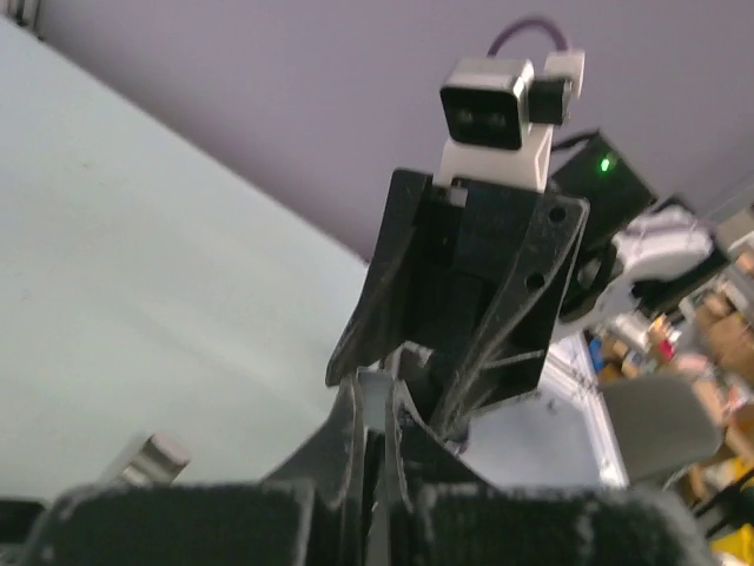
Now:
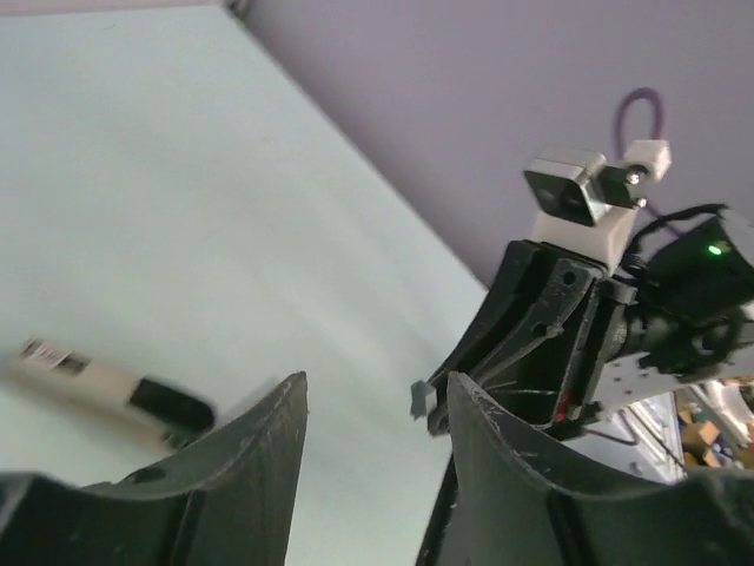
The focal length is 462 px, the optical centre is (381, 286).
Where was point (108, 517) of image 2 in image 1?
on the gripper
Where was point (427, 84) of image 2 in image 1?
[262, 62]
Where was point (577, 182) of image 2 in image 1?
moved
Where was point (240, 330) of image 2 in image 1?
[86, 396]
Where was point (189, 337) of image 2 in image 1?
[15, 426]
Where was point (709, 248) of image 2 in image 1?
moved
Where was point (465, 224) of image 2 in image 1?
[345, 200]
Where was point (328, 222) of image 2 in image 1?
[177, 241]
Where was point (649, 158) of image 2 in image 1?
moved
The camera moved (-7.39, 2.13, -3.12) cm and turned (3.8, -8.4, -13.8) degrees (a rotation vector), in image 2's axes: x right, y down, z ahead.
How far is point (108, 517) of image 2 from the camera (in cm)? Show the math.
In image 1: it moves with the camera, so can't triangulate
Depth ≈ 4.3 cm
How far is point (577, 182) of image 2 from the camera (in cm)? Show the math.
In image 1: it moved, so can't triangulate
Depth ≈ 25.6 cm
